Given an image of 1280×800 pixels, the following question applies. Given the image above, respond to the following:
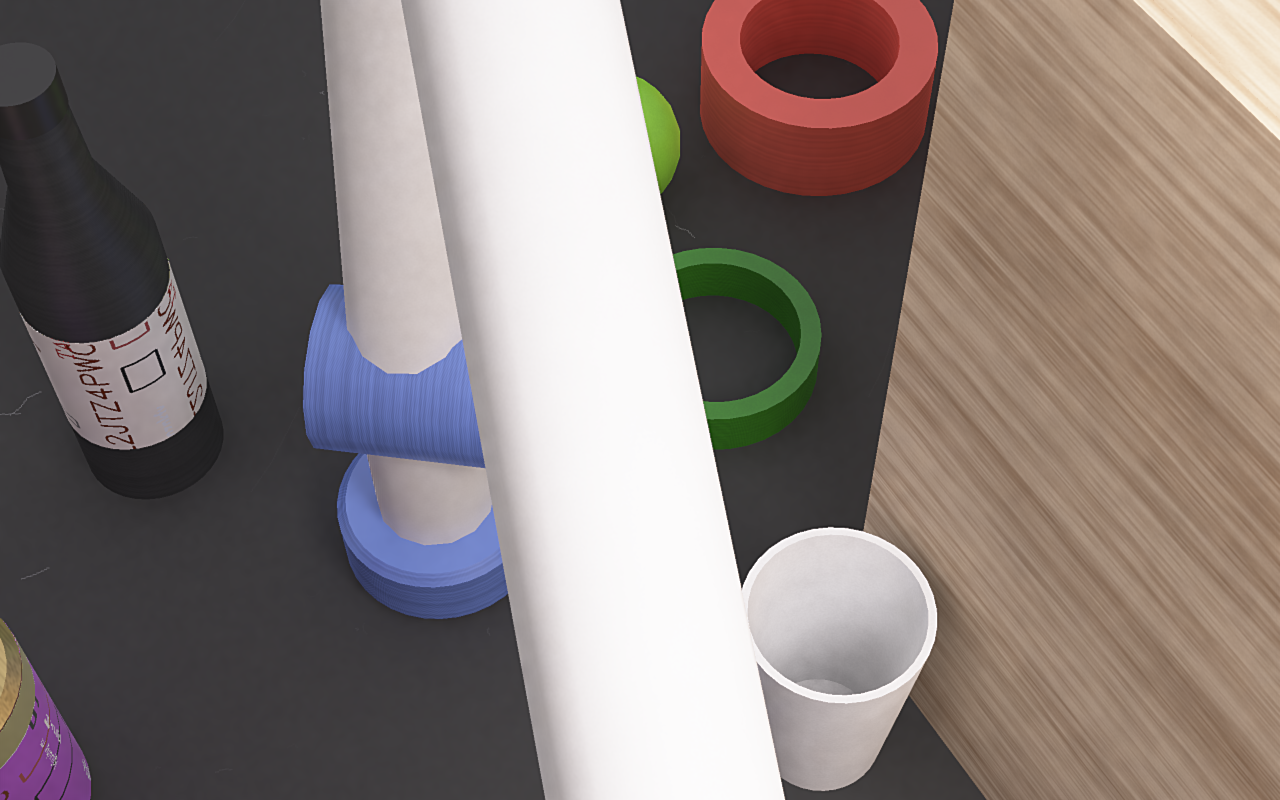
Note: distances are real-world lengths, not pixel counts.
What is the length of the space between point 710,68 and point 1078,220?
1.396ft

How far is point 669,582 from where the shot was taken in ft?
1.271

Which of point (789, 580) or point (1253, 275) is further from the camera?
point (789, 580)

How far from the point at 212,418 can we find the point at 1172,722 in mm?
434

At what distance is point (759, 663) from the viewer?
2.249 feet

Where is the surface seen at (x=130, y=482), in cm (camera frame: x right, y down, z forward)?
(-21.7, 3.5, 83.3)

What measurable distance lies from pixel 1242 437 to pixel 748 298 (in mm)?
423

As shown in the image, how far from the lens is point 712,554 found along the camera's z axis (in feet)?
1.300

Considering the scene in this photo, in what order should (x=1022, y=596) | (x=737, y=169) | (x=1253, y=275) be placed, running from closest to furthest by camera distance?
(x=1253, y=275), (x=1022, y=596), (x=737, y=169)

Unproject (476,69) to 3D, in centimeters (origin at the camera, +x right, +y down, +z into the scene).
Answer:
(-3.4, -7.0, 41.1)

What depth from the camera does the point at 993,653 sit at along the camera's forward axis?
694 mm

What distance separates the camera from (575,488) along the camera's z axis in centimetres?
39.1

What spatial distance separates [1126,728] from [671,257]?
0.287 metres

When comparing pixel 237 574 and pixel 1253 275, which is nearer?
pixel 1253 275

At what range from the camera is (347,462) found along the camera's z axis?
2.802ft

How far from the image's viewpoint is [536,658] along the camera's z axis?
0.394m

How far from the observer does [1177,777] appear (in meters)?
0.609
